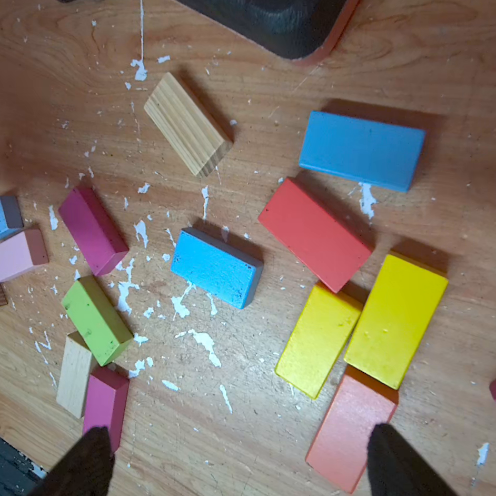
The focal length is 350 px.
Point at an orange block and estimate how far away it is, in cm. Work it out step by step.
Pixel: (340, 427)
Edges: (326, 478), (375, 380)
Apparent size = sqrt((375 - 326)^2 + (478 - 380)^2) = 110 px
Real size ≈ 6.4 cm
Distance = focal length * real size / apparent size = 350 * 6.4 / 110 = 20.4 cm
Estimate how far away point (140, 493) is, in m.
0.294
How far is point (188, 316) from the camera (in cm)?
25.7
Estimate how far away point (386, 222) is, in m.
0.194
